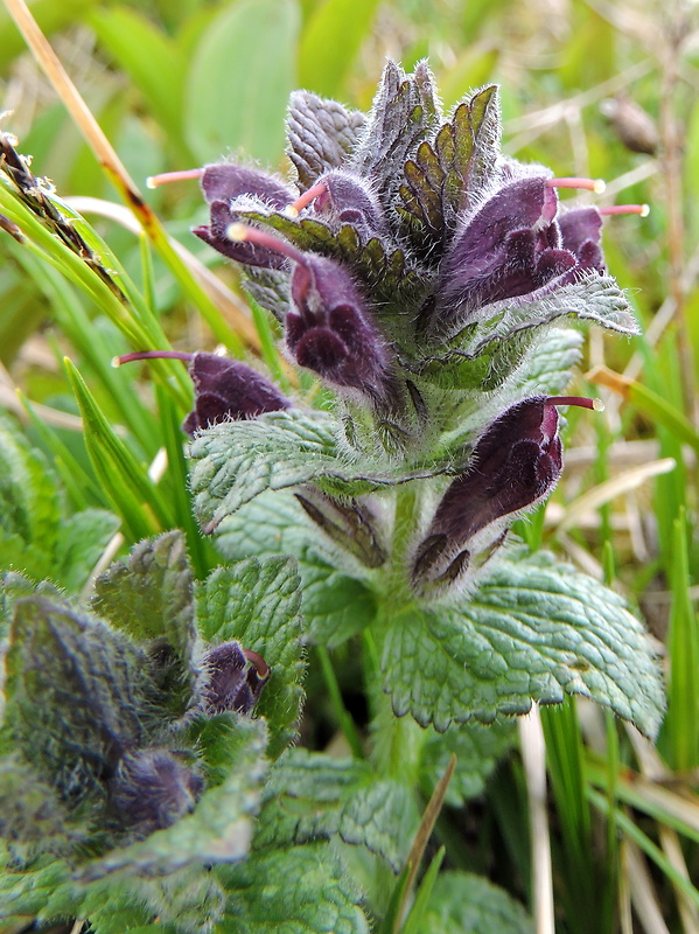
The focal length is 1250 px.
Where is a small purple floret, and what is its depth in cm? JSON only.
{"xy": [494, 487], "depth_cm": 10.6}
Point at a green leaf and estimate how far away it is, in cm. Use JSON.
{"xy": [523, 649], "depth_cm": 10.9}
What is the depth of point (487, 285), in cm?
9.6
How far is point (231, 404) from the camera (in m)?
0.112
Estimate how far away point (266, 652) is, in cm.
10.4
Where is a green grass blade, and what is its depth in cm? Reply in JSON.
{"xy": [119, 467], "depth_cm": 12.0}
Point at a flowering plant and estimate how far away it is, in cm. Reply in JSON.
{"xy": [419, 401], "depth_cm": 10.2}
